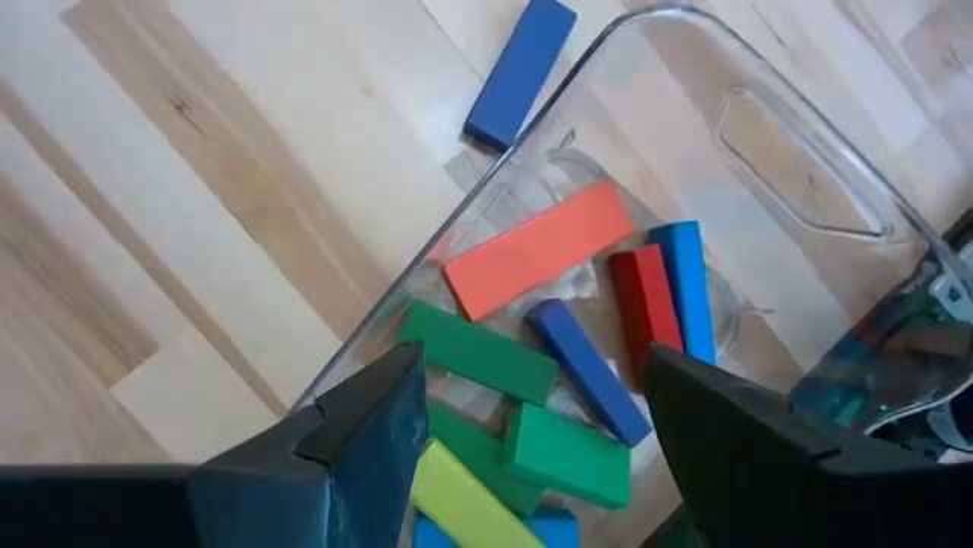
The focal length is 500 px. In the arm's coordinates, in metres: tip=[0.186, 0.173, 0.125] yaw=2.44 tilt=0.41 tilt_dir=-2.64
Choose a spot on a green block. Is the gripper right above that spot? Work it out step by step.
Green block: at (472, 350)
Going straight down, the gripper lands at: (479, 324)
Error right in the picture ~ -0.003 m
Error up in the picture ~ -0.012 m
Picture right, in the arm's axes = (cos(yaw), sin(yaw)) = (cos(2.44), sin(2.44)) = (-0.764, 0.645)
Picture up, in the arm's axes = (-sin(yaw), cos(yaw)) = (-0.645, -0.764)
Move = error right * picture right + error up * picture up = -0.003 * (-0.764, 0.645) + (-0.012) * (-0.645, -0.764) = (0.010, 0.007) m
New position = tip + move = (0.186, 0.173) + (0.010, 0.007) = (0.196, 0.180) m
Length of the move = sqrt(0.010**2 + 0.007**2) = 0.012 m
Lined up (within 0.02 m)? 0.012 < 0.02, so yes
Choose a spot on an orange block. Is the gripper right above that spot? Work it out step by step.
Orange block: at (525, 256)
Going straight down, the gripper lands at: (479, 324)
Error right in the picture ~ 0.022 m
Error up in the picture ~ 0.032 m
Picture right, in the arm's axes = (cos(yaw), sin(yaw)) = (cos(2.44), sin(2.44)) = (-0.764, 0.645)
Picture up, in the arm's axes = (-sin(yaw), cos(yaw)) = (-0.645, -0.764)
Move = error right * picture right + error up * picture up = 0.022 * (-0.764, 0.645) + 0.032 * (-0.645, -0.764) = (-0.037, -0.010) m
New position = tip + move = (0.186, 0.173) + (-0.037, -0.010) = (0.149, 0.163) m
Length of the move = sqrt((-0.037)**2 + (-0.010)**2) = 0.038 m
Lined up (within 0.02 m)? 0.038 >= 0.02, so no
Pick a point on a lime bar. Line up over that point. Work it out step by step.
Lime bar: at (453, 500)
Going straight down, the gripper lands at: (479, 324)
Error right in the picture ~ -0.012 m
Error up in the picture ~ -0.073 m
Picture right, in the arm's axes = (cos(yaw), sin(yaw)) = (cos(2.44), sin(2.44)) = (-0.764, 0.645)
Picture up, in the arm's axes = (-sin(yaw), cos(yaw)) = (-0.645, -0.764)
Move = error right * picture right + error up * picture up = -0.012 * (-0.764, 0.645) + (-0.073) * (-0.645, -0.764) = (0.056, 0.048) m
New position = tip + move = (0.186, 0.173) + (0.056, 0.048) = (0.242, 0.221) m
Length of the move = sqrt(0.056**2 + 0.048**2) = 0.074 m
Lined up already (within 0.02 m)? 0.074 >= 0.02, so no
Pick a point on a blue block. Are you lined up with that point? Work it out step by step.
Blue block: at (522, 69)
Going straight down, the gripper lands at: (479, 324)
Error right in the picture ~ 0.021 m
Error up in the picture ~ 0.121 m
Picture right, in the arm's axes = (cos(yaw), sin(yaw)) = (cos(2.44), sin(2.44)) = (-0.764, 0.645)
Picture up, in the arm's axes = (-sin(yaw), cos(yaw)) = (-0.645, -0.764)
Move = error right * picture right + error up * picture up = 0.021 * (-0.764, 0.645) + 0.121 * (-0.645, -0.764) = (-0.094, -0.079) m
New position = tip + move = (0.186, 0.173) + (-0.094, -0.079) = (0.092, 0.094) m
Length of the move = sqrt((-0.094)**2 + (-0.079)**2) = 0.123 m
Lined up (within 0.02 m)? 0.123 >= 0.02, so no
